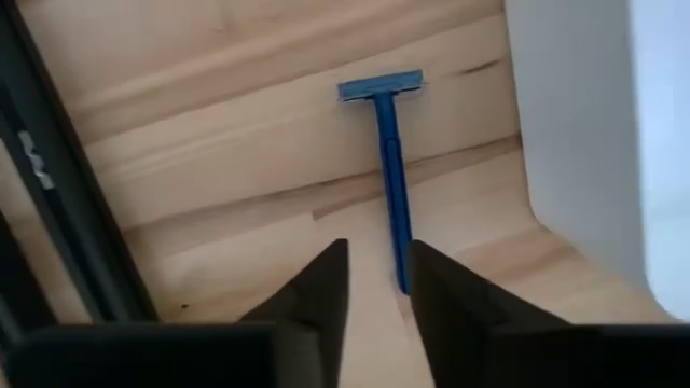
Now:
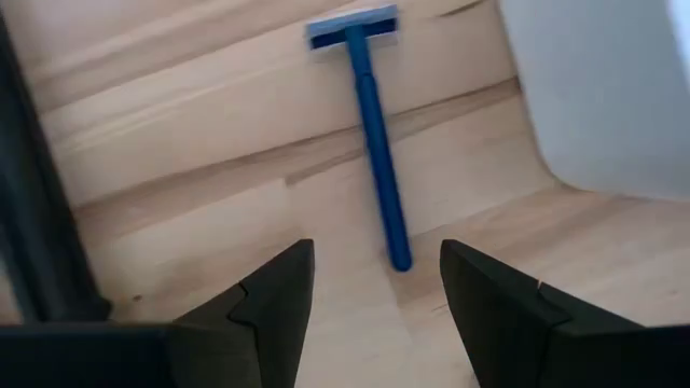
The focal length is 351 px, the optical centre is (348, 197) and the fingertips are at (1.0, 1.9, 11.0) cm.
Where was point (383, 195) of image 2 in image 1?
[397, 229]
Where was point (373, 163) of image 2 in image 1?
[391, 203]
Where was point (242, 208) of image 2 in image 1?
[273, 236]
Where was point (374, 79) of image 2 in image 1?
[398, 138]
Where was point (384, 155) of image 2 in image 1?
[401, 197]
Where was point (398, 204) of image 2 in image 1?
[409, 236]
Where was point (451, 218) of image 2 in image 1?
[451, 250]
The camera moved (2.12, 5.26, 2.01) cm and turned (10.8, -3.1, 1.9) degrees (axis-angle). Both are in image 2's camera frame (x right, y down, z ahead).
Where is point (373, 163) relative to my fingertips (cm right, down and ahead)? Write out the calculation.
In image 1: (391, 203)
Lens distortion: small
With the camera's turn undone = (391, 203) rotated by (-10.8, 3.1, -1.9) degrees = (413, 269)
Parallax in y = 269 - 163 = 106 px
Pixels from centre = 269 - 197 = 72 px
Depth = (focal length * move down - pixels from centre * move ahead) / parallax = (351 * 5.26 - 72 * 2.01) / 106 = (1846.26 - 144.72) / 106 = 1701.54 / 106 = 16.1 cm
Right of the camera = (x - centre x) * depth / focal length = (373 - 348) * 16.1 / 351 = 1.1 cm
Down from the camera = (y - centre y) * depth / focal length = (163 - 197) * 16.1 / 351 = -1.6 cm
Offset = (right, down, depth) - fingertips = (1.1, -1.6, 16.1) - (1.0, 1.9, 11.0) = (0.1, -3.5, 5.1) cm
Between the fingers? no
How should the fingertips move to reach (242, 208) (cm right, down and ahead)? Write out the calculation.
In image 1: (273, 236)
Lens distortion: small
With the camera's turn undone = (273, 236) rotated by (-10.8, 3.1, -1.9) degrees = (293, 307)
Parallax in y = 307 - 208 = 99 px
Pixels from centre = 307 - 197 = 110 px
Depth = (focal length * move down - pixels from centre * move ahead) / parallax = (351 * 5.26 - 110 * 2.01) / 99 = (1846.26 - 221.1) / 99 = 1625.16 / 99 = 16.4 cm
Right of the camera = (x - centre x) * depth / focal length = (242 - 348) * 16.4 / 351 = -5.0 cm
Down from the camera = (y - centre y) * depth / focal length = (208 - 197) * 16.4 / 351 = 0.5 cm
Offset = (right, down, depth) - fingertips = (-5.0, 0.5, 16.4) - (1.0, 1.9, 11.0) = (-6.0, -1.4, 5.4) cm
Between the fingers? no
